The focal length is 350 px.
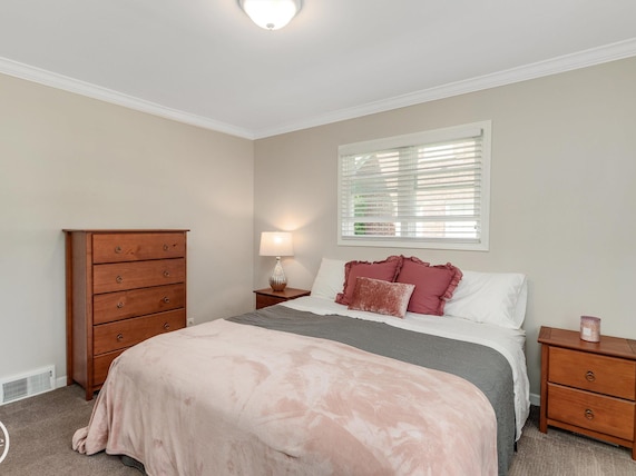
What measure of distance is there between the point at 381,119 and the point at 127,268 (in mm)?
2612

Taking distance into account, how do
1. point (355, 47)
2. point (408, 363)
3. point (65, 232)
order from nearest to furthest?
point (408, 363), point (355, 47), point (65, 232)

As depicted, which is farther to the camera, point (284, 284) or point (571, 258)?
point (284, 284)

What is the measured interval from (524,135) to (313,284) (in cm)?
226

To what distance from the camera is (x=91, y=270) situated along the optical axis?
98.8 inches

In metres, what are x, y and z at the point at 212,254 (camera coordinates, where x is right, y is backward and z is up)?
(-1.20, -3.91, -0.18)

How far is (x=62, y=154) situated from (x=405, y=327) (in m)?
2.95

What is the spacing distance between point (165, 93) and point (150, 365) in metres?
2.37

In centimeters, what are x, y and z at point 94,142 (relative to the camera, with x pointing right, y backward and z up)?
(-192, -291, 81)

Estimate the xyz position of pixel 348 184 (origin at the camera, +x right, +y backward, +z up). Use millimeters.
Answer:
(303, -3607, 554)

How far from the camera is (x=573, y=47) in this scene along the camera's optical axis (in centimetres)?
236

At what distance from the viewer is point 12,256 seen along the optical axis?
2.49 meters

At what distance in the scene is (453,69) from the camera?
2643 millimetres

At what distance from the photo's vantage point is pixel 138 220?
3.24 meters

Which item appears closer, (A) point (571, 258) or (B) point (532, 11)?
(B) point (532, 11)

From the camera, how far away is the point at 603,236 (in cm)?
243

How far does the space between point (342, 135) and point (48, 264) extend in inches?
113

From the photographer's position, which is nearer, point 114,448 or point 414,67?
point 114,448

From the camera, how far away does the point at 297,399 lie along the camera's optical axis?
133 centimetres

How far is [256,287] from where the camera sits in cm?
439

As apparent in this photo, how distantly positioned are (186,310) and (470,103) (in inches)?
123

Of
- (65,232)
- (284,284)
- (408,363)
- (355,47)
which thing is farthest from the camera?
(284,284)

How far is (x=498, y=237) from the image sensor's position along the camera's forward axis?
9.22ft
